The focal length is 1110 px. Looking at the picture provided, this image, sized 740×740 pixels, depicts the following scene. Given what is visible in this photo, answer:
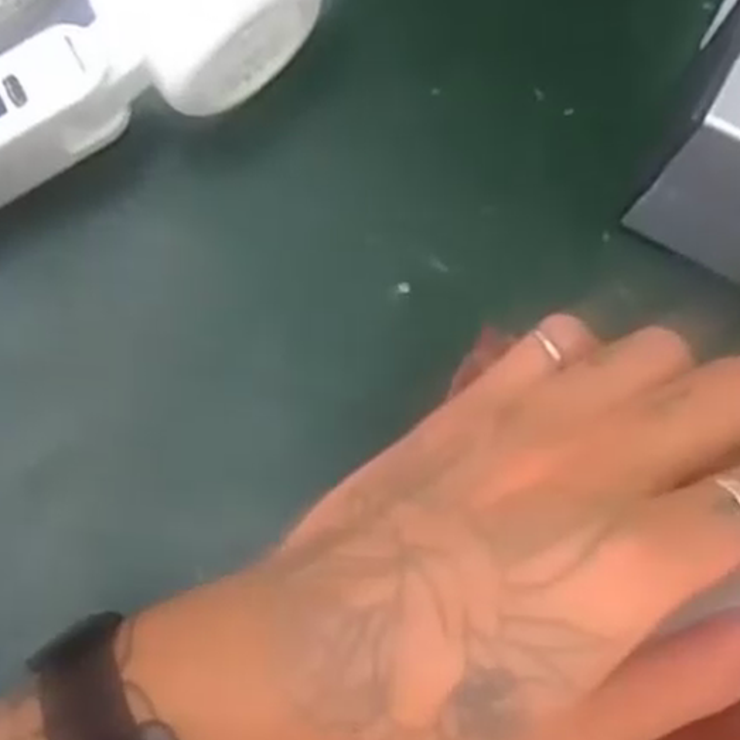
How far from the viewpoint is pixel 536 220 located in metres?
0.369

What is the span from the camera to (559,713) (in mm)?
243

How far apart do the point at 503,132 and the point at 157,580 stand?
18.2cm

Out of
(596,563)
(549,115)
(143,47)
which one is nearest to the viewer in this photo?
(596,563)

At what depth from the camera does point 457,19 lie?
0.382 meters

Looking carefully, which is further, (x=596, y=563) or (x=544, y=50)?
(x=544, y=50)

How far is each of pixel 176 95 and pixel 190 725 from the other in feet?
0.607

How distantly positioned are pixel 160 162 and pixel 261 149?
33 millimetres

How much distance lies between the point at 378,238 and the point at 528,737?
17.9 cm

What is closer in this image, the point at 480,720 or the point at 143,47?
the point at 480,720

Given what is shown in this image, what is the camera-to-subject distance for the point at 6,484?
346mm

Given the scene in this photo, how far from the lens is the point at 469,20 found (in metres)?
0.382

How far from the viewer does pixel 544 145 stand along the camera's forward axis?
376 mm

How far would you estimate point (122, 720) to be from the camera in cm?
24.7

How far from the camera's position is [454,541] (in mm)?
250

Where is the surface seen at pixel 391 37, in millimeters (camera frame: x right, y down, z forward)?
(6, -106, 379)

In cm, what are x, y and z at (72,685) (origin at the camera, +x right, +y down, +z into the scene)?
(-7.1, 7.5, 25.3)

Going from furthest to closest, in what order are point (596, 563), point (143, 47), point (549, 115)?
point (549, 115), point (143, 47), point (596, 563)

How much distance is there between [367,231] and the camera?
368mm

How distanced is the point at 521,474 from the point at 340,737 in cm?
7.4

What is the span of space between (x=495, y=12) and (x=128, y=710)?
0.256 m

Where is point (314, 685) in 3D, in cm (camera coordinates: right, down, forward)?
(-1.3, 7.3, 24.9)

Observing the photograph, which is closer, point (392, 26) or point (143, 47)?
point (143, 47)
